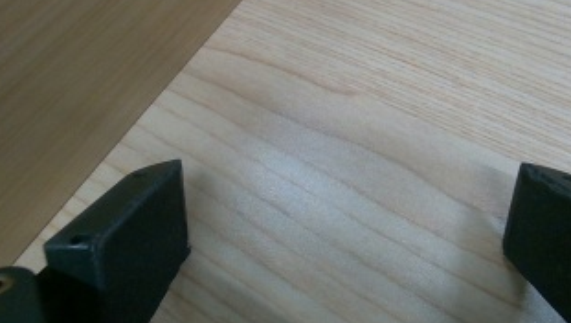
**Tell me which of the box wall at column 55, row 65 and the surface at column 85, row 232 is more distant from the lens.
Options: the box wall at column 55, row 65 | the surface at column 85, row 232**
the box wall at column 55, row 65

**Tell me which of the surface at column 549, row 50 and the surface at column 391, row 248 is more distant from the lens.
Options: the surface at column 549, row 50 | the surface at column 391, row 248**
the surface at column 549, row 50

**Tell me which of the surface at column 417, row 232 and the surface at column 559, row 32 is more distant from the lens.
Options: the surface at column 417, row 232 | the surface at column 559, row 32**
the surface at column 559, row 32

